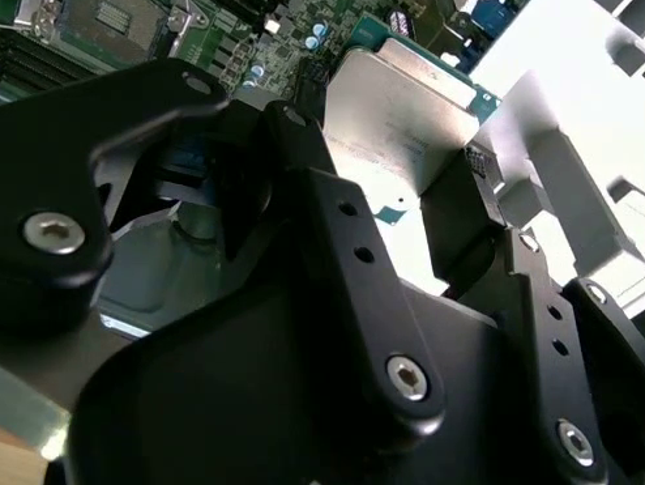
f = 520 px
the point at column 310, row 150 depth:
4.1 in.
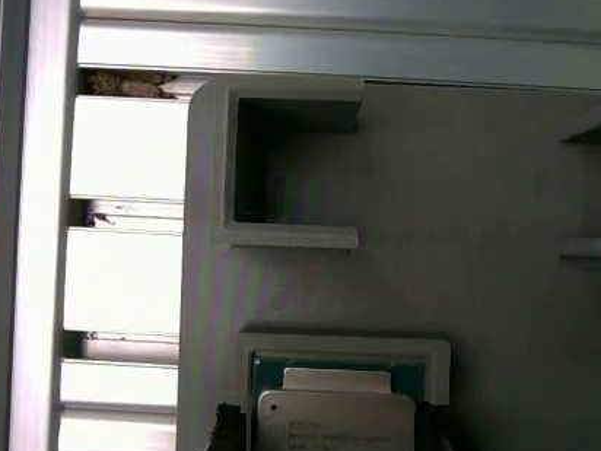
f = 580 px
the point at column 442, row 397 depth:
6.0 in.
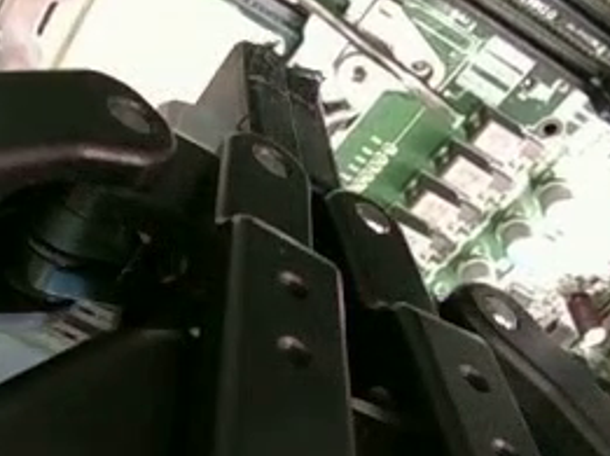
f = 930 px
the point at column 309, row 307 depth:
3.8 in.
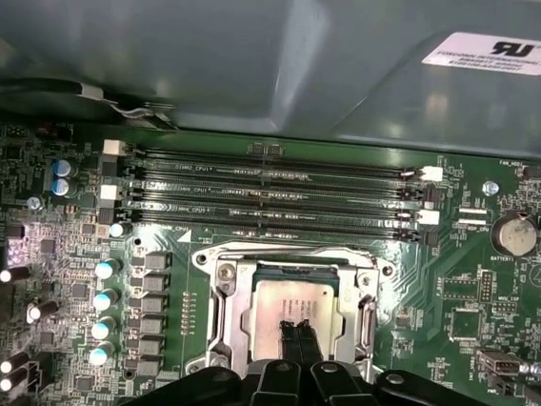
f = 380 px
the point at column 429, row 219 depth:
7.0 in.
